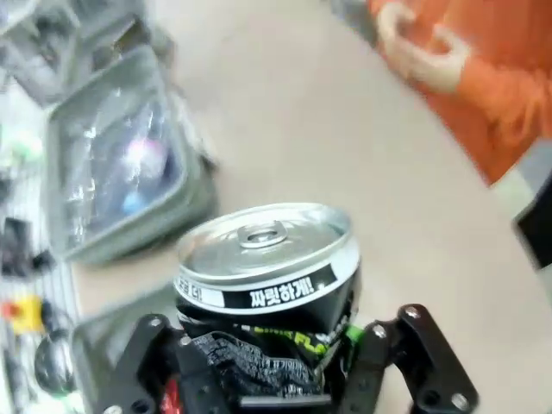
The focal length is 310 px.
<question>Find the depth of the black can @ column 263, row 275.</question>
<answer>approximately 9 cm</answer>
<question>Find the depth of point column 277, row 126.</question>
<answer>approximately 45 cm</answer>
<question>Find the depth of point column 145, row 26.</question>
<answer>approximately 59 cm</answer>
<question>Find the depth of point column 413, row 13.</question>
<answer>approximately 41 cm</answer>
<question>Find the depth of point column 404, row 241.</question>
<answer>approximately 36 cm</answer>
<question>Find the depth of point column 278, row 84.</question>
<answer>approximately 49 cm</answer>
